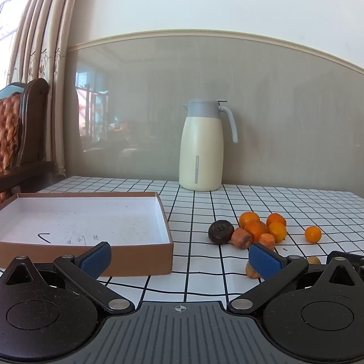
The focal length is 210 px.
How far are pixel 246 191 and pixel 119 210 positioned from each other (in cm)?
38.4

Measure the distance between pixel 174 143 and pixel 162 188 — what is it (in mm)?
160

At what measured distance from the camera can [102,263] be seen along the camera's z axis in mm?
109

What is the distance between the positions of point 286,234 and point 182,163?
35.5 cm

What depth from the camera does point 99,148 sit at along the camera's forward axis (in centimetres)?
71.0

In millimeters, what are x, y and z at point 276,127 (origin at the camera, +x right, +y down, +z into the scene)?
(313, -186, 636)

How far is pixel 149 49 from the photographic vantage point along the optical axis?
2.049 ft

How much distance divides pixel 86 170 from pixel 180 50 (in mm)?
547

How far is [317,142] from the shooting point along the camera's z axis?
62.7 centimetres

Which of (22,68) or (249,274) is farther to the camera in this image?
(22,68)

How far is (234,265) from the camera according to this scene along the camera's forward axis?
0.26 meters

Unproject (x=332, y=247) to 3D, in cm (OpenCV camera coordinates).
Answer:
(26.6, 11.1, 28.8)

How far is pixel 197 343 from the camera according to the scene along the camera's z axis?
4.2cm

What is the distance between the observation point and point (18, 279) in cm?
6.4

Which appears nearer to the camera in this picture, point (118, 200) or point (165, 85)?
point (118, 200)

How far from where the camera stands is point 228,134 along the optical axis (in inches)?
25.69

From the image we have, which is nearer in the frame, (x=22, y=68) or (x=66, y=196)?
(x=66, y=196)
